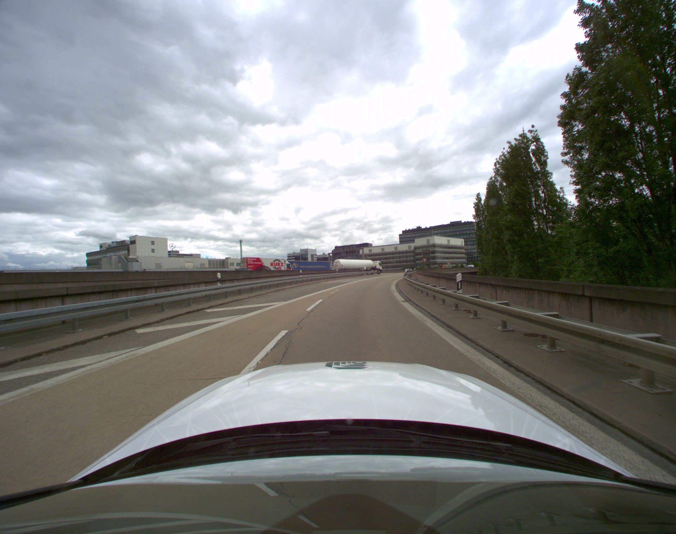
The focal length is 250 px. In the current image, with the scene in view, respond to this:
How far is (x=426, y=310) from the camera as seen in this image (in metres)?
8.58

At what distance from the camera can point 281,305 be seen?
10.5 m

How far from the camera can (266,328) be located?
6.35 metres

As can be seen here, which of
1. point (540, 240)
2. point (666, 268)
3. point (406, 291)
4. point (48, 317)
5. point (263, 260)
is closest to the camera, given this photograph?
point (48, 317)

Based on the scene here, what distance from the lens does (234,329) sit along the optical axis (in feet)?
20.7

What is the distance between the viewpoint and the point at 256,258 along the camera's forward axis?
44.0 meters

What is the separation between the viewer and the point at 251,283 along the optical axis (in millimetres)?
14384

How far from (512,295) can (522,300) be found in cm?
38

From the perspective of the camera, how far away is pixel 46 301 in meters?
6.14

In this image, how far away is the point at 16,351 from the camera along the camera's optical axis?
4.47 metres

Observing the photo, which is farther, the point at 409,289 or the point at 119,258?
the point at 119,258

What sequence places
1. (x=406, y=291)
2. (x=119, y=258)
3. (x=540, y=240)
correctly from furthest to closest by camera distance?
(x=119, y=258) → (x=540, y=240) → (x=406, y=291)

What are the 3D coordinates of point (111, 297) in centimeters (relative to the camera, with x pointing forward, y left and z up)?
(780, 714, -97)

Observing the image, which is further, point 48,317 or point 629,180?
point 629,180

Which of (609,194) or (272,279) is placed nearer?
(609,194)

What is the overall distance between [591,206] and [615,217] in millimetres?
1511

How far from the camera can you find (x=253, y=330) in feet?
20.3

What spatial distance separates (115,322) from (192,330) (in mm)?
2637

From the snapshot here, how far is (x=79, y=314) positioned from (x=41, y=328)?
1.44 metres

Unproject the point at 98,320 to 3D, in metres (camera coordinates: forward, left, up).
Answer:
(7.01, 6.76, -1.51)

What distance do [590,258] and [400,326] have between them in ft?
28.8

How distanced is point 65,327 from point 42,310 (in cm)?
61

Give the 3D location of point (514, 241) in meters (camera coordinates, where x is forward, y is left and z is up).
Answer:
(20.96, -14.23, 1.97)
